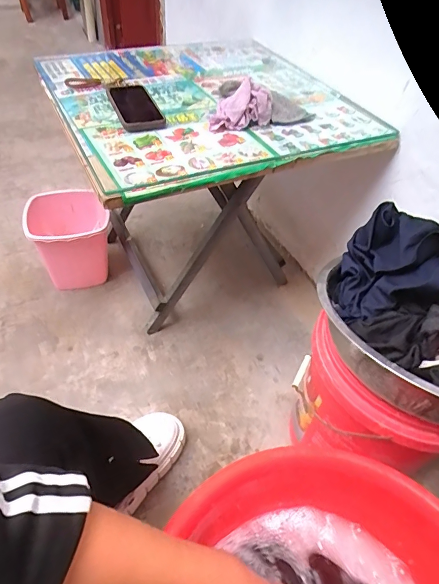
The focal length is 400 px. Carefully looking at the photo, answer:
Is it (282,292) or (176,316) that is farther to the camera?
(282,292)

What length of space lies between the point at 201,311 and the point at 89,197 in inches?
16.98

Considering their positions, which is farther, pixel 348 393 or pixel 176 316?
pixel 176 316

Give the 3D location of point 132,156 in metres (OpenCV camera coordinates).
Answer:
(-0.144, -0.224, 0.664)

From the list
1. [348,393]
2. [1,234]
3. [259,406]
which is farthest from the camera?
[1,234]

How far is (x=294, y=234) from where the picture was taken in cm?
124.3

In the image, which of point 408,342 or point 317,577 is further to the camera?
point 408,342

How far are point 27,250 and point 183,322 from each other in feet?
1.718

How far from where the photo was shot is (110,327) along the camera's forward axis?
1.042 m

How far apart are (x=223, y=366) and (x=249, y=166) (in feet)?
1.671

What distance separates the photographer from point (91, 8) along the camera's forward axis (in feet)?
7.056

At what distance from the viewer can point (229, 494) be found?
0.461 meters

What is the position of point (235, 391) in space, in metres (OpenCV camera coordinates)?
(0.039, 0.234, 0.945)

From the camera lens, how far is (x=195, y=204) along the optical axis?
1350mm

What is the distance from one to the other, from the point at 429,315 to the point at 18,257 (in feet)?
3.532

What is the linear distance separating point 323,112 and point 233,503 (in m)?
0.740

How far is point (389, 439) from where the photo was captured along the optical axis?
570 millimetres

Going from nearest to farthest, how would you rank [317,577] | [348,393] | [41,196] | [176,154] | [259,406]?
1. [317,577]
2. [348,393]
3. [176,154]
4. [259,406]
5. [41,196]

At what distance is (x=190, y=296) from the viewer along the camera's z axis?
1.144 m

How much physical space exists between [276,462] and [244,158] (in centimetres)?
48.3

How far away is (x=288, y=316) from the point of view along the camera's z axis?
1.116 metres

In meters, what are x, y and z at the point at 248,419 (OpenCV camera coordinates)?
(0.065, 0.286, 0.898)

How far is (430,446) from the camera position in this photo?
55.8cm
